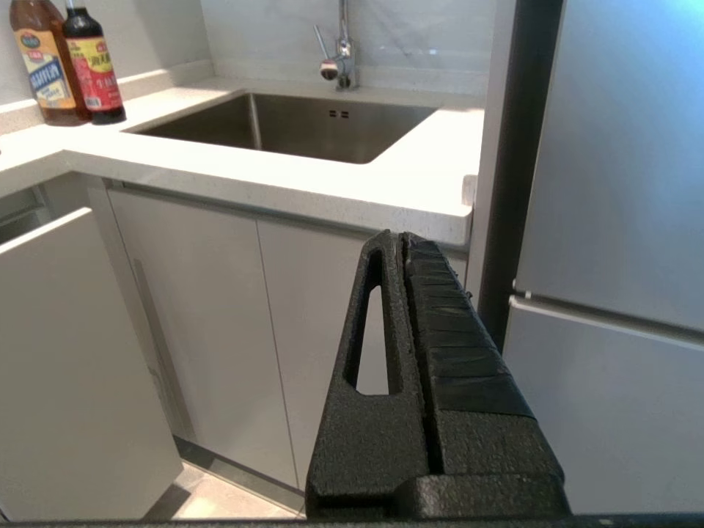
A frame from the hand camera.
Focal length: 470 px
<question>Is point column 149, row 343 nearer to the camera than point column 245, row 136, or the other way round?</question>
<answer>Point column 149, row 343</answer>
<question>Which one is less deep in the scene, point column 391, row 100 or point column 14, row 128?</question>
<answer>Point column 14, row 128</answer>
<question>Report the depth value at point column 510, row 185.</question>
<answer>47.9 centimetres</answer>
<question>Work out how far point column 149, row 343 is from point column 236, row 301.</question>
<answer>34.1 centimetres</answer>
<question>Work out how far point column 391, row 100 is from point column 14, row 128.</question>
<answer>75.2 centimetres</answer>
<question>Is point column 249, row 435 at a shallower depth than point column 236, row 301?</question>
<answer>No</answer>
